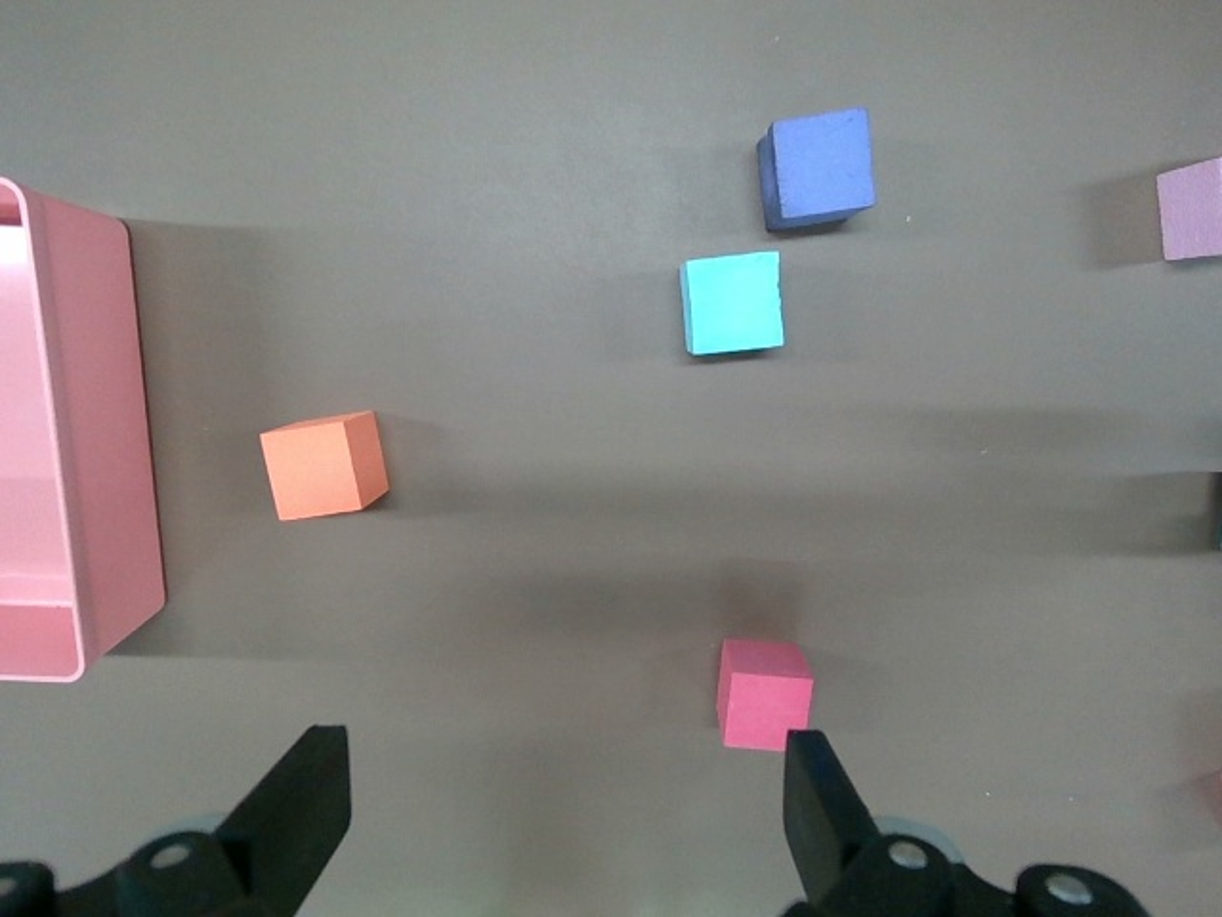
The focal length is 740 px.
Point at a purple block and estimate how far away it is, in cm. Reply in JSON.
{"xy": [1190, 191], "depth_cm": 48.3}
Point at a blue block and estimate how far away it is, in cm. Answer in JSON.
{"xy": [732, 291], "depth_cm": 47.1}
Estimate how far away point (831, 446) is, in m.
0.547
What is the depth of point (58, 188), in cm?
52.7
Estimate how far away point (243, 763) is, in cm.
60.9
